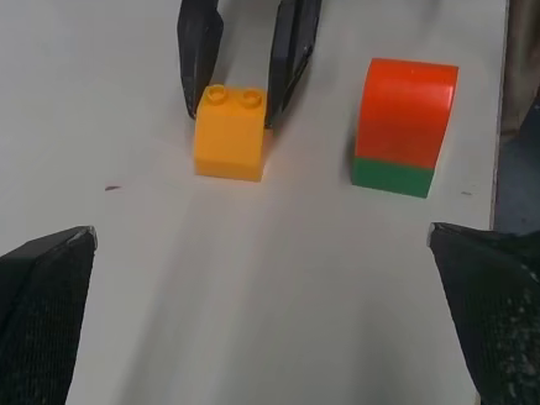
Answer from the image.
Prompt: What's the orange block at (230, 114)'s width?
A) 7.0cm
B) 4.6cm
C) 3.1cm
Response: C

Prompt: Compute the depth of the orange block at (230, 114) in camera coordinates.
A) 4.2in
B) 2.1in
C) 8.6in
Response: C

